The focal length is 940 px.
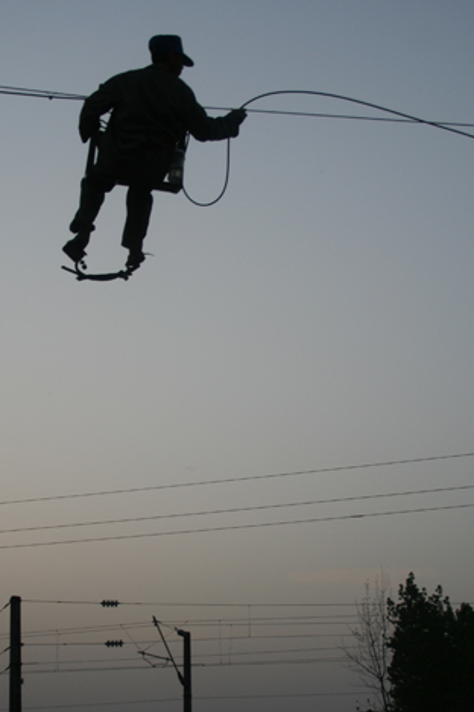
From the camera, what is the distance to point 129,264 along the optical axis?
7657 mm

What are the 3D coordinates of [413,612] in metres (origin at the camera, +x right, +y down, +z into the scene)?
(9.74, 14.11, 50.98)

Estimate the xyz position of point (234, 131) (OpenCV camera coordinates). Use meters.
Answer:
(-0.02, -1.86, 7.90)

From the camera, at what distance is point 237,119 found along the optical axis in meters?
7.99

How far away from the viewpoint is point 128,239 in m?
7.72

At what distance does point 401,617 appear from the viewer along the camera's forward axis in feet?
167

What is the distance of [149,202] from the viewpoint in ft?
25.4

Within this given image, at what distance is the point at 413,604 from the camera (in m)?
51.2

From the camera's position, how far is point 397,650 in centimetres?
4934

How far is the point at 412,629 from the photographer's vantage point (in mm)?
50268

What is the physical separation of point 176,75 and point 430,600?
4885cm

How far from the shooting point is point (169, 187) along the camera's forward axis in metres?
7.54

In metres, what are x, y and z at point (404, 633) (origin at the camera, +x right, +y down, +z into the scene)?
(9.10, 15.04, 50.12)
